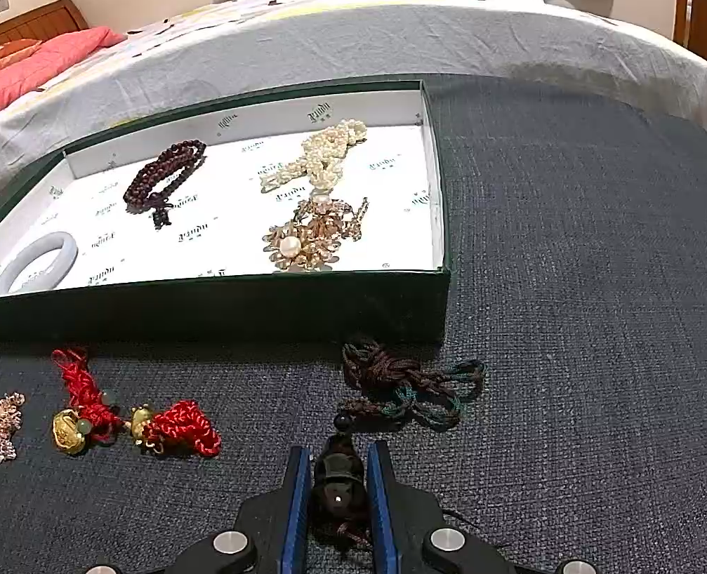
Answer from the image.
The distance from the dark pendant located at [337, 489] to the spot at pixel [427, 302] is 7cm.
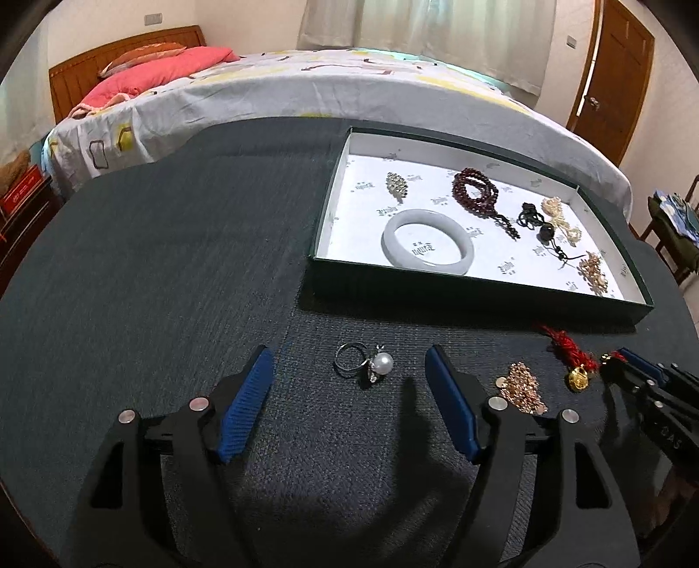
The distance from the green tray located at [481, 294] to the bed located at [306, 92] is 49cm.
